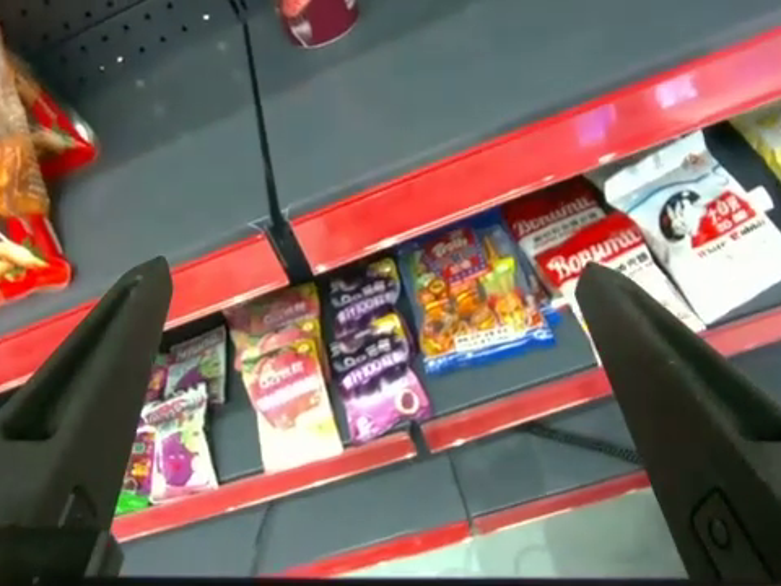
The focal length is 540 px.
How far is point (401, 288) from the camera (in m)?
0.750
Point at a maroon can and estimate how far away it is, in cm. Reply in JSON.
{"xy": [322, 26], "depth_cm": 42.7}
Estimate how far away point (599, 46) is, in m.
0.324
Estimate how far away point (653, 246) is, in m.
0.647
